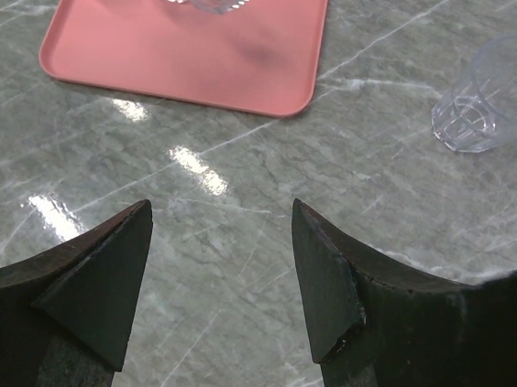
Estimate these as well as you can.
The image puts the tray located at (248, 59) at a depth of 15.7 inches.
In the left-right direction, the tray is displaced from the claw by 0.8 inches to the right.
